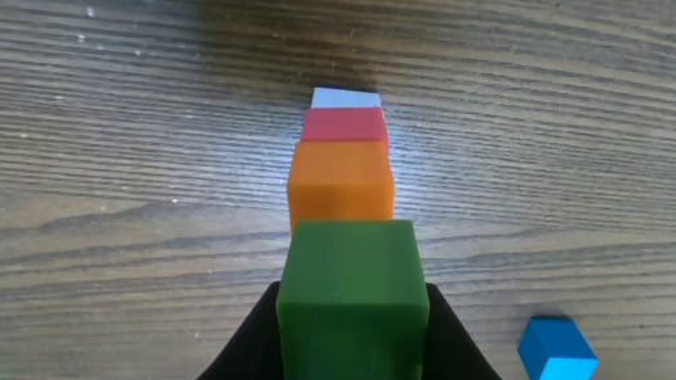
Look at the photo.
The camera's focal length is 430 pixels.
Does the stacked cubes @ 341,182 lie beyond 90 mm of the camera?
Yes.
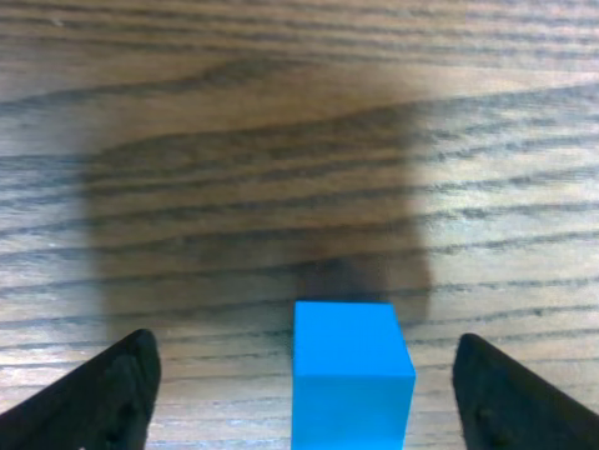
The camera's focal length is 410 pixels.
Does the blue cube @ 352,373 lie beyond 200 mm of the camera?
No.
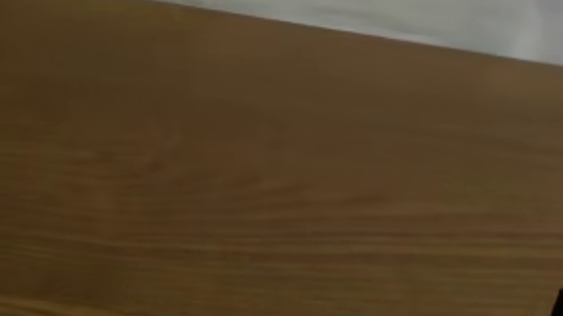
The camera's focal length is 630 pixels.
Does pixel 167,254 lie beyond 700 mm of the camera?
No.
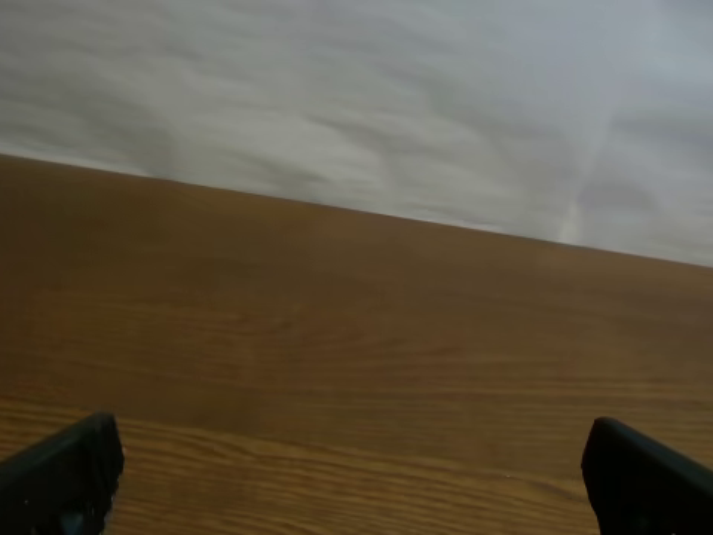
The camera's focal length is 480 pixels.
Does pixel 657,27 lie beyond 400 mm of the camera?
Yes.
